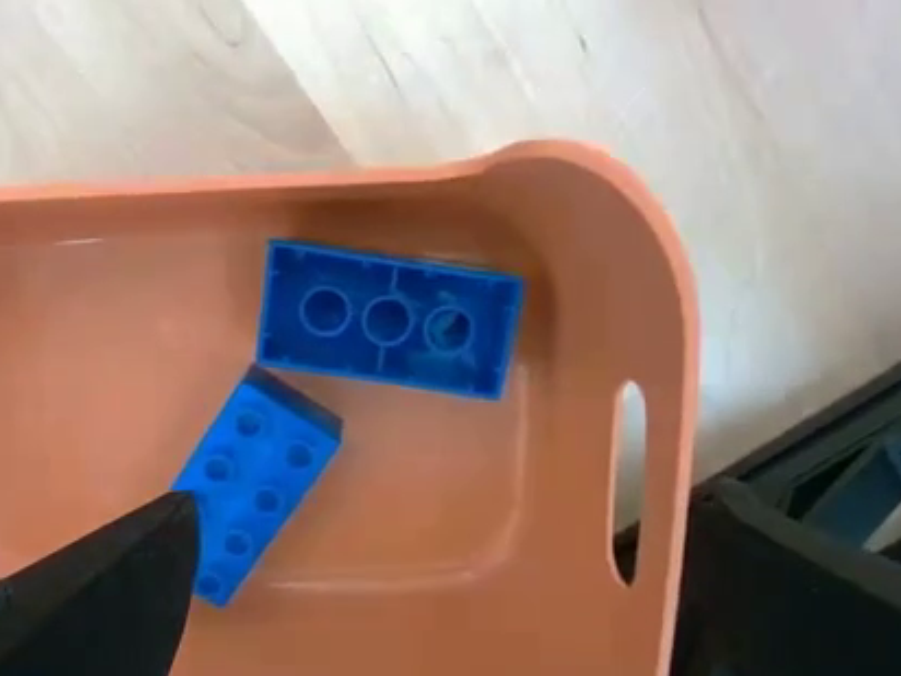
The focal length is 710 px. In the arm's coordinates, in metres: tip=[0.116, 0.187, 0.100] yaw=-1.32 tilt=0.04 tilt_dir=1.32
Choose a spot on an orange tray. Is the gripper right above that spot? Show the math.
Orange tray: pixel (584, 545)
Going straight down, the gripper lands at: (422, 373)
Error right in the image ≈ 0.041 m
Error up in the image ≈ -0.038 m
Image right, in the arm's axes = (cos(yaw), sin(yaw)) = (cos(-1.32), sin(-1.32)) = (0.248, -0.969)
Image up, in the arm's axes = (-sin(yaw), cos(yaw)) = (0.969, 0.248)
Move = error right × image right + error up × image up = 0.041 × (0.248, -0.969) + (-0.038) × (0.969, 0.248) = (-0.027, -0.049) m
Goal = tip + move = (0.116, 0.187) + (-0.027, -0.049) = (0.089, 0.138) m
Length of the move = √((-0.027)² + (-0.049)²) = 0.056 m
Lined up (within 0.02 m)? 0.056 ≥ 0.02, so no
